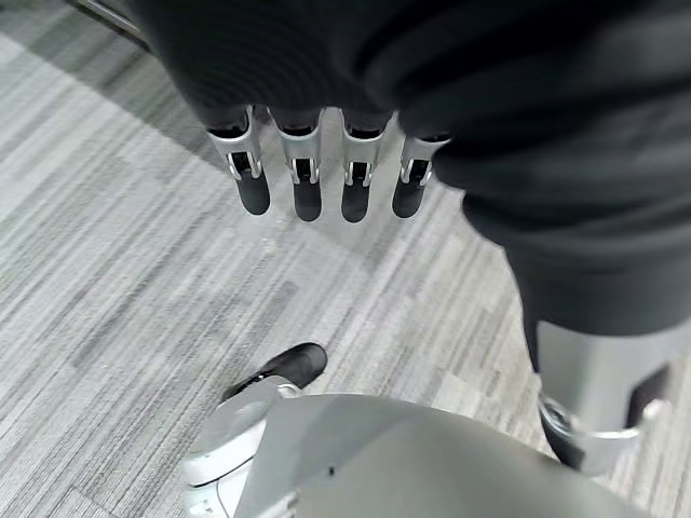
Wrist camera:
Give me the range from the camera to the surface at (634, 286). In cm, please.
approximately 6.6 centimetres
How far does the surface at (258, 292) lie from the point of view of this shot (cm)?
approximately 59.9 centimetres
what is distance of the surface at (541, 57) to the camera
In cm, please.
approximately 4.8 centimetres
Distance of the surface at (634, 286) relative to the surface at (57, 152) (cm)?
approximately 82.4 centimetres
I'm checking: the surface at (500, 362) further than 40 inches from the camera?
no
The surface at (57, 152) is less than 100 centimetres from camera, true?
yes
